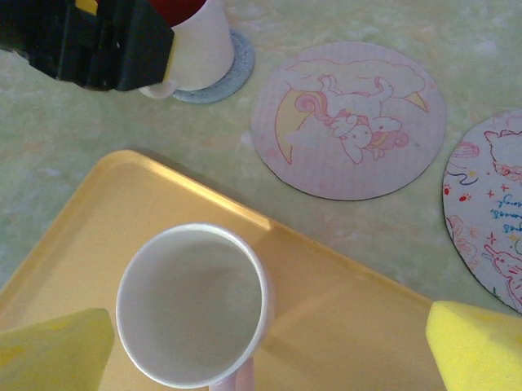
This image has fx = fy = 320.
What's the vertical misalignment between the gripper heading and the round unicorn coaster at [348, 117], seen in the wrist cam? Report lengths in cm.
1.3 centimeters up
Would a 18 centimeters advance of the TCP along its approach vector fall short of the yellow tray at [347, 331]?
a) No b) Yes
a)
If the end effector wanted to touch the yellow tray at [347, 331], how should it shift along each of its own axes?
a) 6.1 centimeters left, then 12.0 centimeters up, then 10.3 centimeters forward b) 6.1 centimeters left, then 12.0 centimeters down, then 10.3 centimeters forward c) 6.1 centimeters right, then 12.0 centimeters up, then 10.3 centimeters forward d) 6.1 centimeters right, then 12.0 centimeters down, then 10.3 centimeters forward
d)
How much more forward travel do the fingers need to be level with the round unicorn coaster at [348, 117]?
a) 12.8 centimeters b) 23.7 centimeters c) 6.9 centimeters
b)
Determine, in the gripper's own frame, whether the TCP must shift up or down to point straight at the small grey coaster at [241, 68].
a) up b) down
a)
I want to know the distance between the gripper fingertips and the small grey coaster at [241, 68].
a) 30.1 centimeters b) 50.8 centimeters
a)
